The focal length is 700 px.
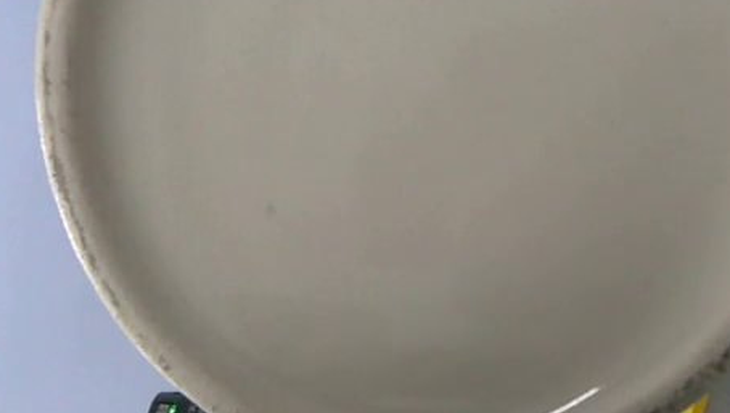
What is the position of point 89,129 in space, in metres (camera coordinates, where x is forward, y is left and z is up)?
(0.089, 0.034, 0.009)

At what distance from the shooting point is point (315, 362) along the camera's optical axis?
0.08 m

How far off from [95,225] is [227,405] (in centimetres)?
2.7

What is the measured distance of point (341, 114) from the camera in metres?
0.09

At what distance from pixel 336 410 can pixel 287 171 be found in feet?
0.10

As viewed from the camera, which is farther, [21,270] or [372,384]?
[21,270]

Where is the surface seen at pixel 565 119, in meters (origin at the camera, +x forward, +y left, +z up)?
(0.080, -0.023, 0.010)

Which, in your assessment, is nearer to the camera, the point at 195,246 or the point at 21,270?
the point at 195,246

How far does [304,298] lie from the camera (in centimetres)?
8.5

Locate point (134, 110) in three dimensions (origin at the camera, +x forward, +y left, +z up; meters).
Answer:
(0.090, 0.028, 0.012)

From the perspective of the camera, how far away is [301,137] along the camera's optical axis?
87 millimetres

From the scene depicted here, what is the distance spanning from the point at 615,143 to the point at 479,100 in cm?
1.6

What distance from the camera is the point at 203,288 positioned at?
87mm

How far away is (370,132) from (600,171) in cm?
2.7

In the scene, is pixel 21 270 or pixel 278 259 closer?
pixel 278 259

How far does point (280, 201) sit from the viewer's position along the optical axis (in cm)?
8.7

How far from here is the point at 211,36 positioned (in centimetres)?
8.9

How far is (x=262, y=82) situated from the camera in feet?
0.29

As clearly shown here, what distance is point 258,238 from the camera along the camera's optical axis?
0.09 m
